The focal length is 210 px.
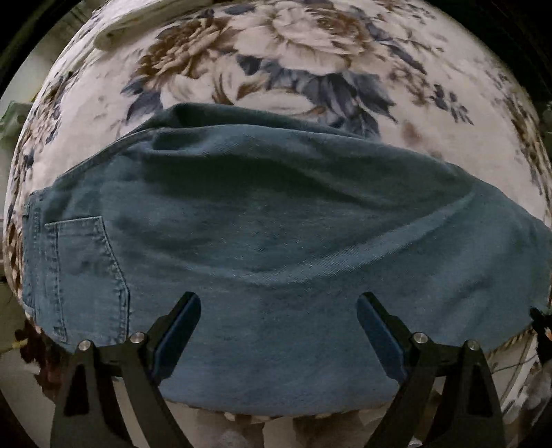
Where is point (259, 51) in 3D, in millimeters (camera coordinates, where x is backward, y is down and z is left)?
(-189, -223, 23)

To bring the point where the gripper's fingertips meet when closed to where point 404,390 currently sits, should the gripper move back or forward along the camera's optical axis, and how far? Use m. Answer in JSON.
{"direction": "back", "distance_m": 0.087}

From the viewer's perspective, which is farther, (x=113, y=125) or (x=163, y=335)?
(x=113, y=125)

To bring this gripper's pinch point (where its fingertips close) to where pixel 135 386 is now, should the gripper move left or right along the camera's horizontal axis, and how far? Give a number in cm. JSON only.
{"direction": "left", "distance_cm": 4.2}

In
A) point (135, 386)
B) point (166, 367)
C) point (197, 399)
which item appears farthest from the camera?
point (197, 399)

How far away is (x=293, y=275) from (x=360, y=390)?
11.5 centimetres

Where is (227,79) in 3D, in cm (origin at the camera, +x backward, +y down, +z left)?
(-18.9, -17.4, 5.8)

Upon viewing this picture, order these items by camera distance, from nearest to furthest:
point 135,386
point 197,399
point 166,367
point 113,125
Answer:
point 135,386
point 166,367
point 197,399
point 113,125

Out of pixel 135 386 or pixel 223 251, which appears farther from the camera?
pixel 223 251

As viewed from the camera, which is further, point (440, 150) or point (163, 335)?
point (440, 150)

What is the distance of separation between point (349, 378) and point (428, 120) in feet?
1.00

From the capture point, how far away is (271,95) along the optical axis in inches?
7.43

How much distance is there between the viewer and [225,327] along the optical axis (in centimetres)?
13.6

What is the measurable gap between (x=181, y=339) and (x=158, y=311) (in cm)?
7.0

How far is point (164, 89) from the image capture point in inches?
7.28

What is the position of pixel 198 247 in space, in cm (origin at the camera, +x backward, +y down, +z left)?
(-14.3, 1.1, 5.7)

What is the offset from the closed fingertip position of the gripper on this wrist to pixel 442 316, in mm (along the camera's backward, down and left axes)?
(0, 39, -143)

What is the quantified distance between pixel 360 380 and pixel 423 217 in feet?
0.48

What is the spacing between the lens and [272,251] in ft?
0.47

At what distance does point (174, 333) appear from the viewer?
73mm

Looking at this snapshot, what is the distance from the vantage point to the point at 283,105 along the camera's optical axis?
188 millimetres

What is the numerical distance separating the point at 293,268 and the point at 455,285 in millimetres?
150

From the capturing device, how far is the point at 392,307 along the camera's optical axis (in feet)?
0.46

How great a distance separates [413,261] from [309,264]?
9.0 cm

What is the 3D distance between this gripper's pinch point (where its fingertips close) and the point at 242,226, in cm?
4.8

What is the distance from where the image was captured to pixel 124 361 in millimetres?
48

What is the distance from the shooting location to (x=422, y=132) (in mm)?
194
